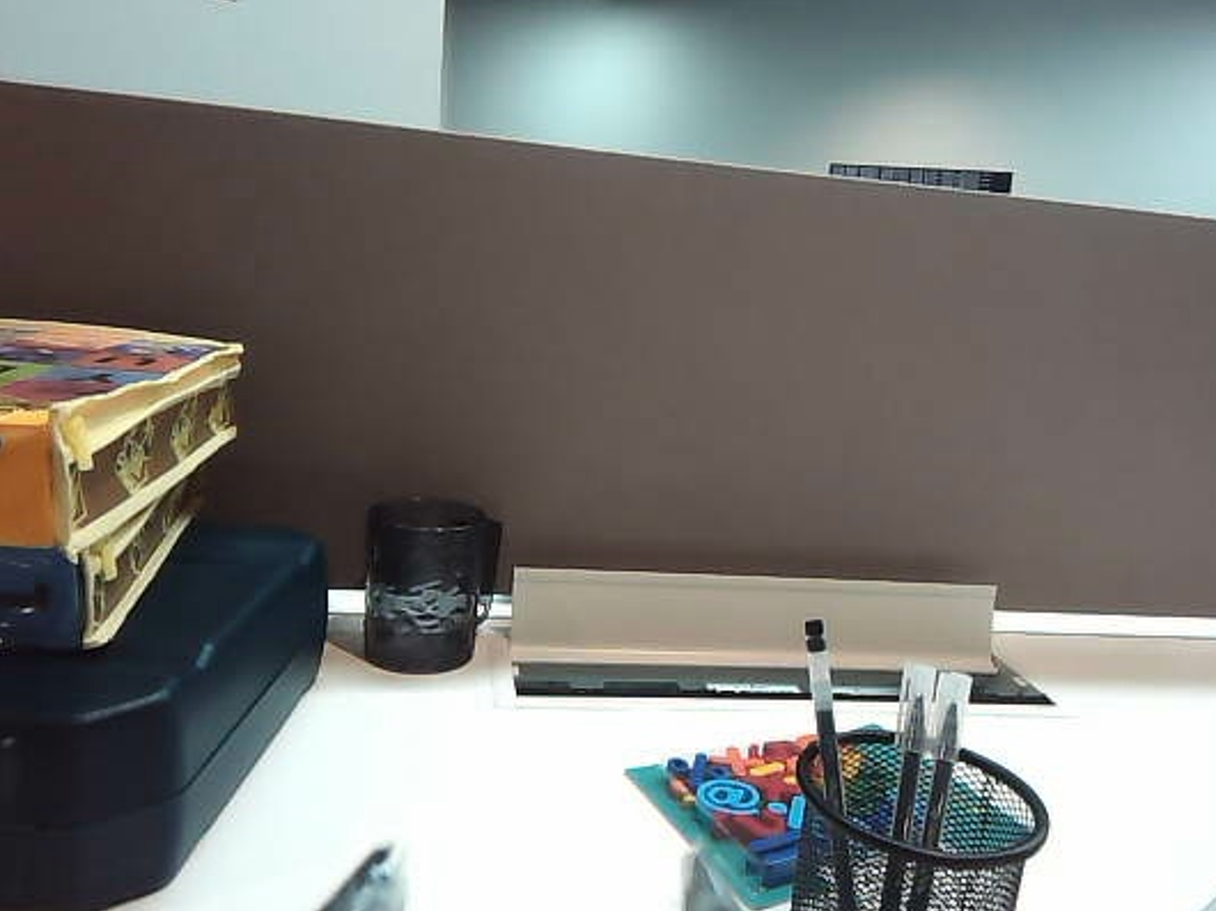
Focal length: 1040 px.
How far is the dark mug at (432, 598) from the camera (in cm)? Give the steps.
True size ~ 11.3 cm
Endpoints: (431, 671), (435, 501)
Apparent size = sqrt((435 - 431)**2 + (671 - 501)**2) = 170 px
Distance = focal length * true size / apparent size = 1040 * 11.3 / 170 = 69.1 cm
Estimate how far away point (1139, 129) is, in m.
5.072
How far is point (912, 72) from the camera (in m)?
5.567
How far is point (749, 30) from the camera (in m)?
5.880
